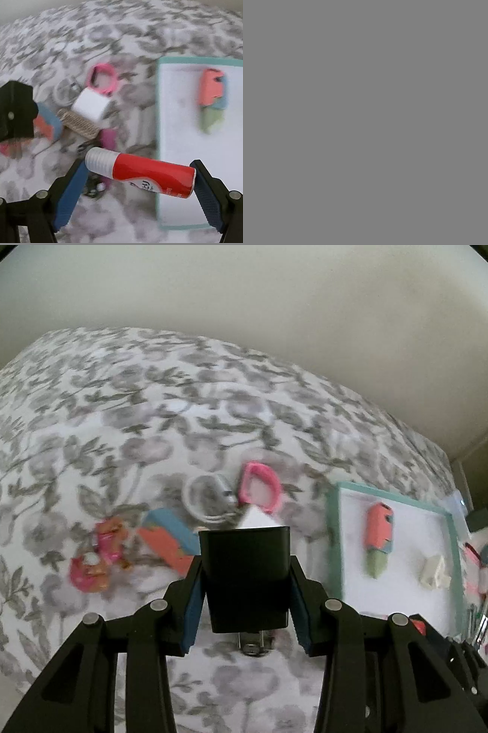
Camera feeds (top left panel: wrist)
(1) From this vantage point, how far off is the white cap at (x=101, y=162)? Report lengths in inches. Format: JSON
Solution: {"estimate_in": 4.1}
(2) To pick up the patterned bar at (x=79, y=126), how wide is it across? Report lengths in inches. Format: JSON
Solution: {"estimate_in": 1.0}
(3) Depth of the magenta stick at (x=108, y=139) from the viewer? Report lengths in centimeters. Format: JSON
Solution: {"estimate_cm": 21.7}
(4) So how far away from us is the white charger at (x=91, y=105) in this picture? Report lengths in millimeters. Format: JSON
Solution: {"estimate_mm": 221}
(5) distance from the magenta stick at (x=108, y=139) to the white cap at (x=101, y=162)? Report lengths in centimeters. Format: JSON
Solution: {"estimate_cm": 11.5}
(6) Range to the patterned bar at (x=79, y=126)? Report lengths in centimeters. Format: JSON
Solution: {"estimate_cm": 22.5}
